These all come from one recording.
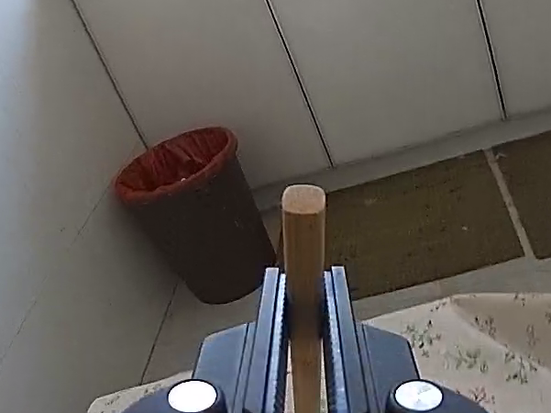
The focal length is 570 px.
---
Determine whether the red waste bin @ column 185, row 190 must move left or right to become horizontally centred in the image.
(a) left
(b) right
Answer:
(b)
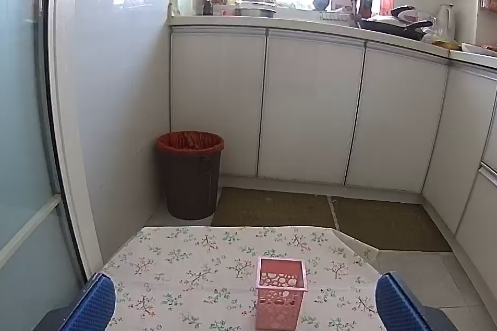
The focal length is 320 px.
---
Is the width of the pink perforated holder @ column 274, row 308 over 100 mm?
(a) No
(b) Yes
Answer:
(a)
